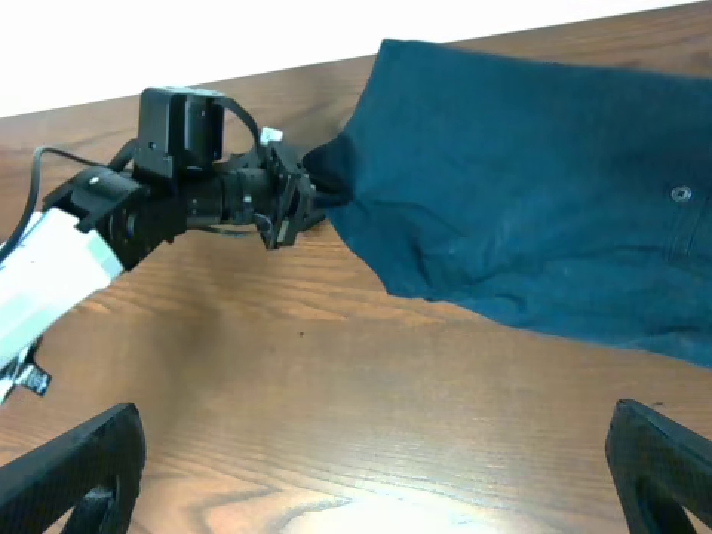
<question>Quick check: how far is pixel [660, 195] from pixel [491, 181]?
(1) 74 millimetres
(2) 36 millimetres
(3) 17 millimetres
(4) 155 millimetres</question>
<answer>(4)</answer>
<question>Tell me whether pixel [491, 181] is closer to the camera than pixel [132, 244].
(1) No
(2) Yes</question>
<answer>(1)</answer>
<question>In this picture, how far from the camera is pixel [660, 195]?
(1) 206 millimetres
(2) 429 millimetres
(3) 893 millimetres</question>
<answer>(2)</answer>
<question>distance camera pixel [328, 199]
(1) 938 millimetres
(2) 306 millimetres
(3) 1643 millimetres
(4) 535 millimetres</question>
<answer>(4)</answer>
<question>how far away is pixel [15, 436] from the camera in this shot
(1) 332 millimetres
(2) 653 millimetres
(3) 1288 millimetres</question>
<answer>(2)</answer>
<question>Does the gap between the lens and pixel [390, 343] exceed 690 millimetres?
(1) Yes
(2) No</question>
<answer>(2)</answer>
